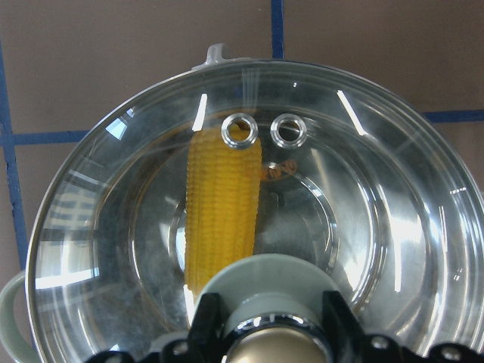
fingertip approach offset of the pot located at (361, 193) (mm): 98
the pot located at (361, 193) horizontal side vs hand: right
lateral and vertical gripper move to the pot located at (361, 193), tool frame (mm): 73 right, 41 up
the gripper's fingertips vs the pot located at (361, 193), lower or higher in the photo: lower
